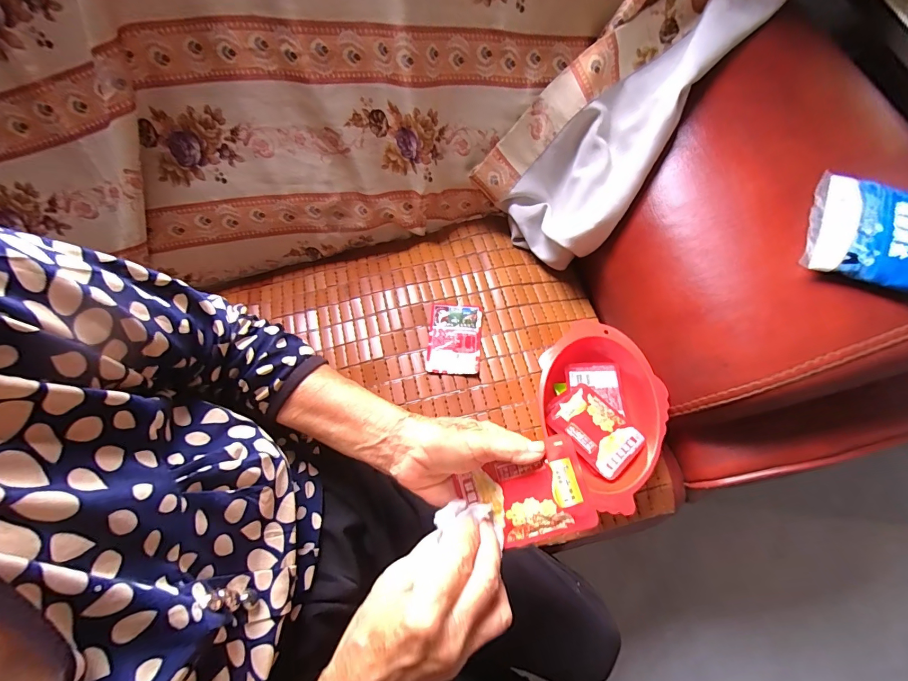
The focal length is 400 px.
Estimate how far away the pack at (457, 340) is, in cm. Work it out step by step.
Opposite edges: (453, 305), (453, 375)
Physical span ≈ 9.6 cm
Span in the image = 375 - 305 = 70 px
Depth = focal length * physical span / span in the image = 400 * 9.6 / 70 = 54.9 cm
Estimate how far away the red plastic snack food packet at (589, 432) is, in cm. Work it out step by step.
Opposite edges: (557, 396), (629, 464)
Physical span ≈ 11.9 cm
Span in the image = sqrt((629 - 557)^2 + (464 - 396)^2) = 99 px
Depth = focal length * physical span / span in the image = 400 * 11.9 / 99 = 48.1 cm
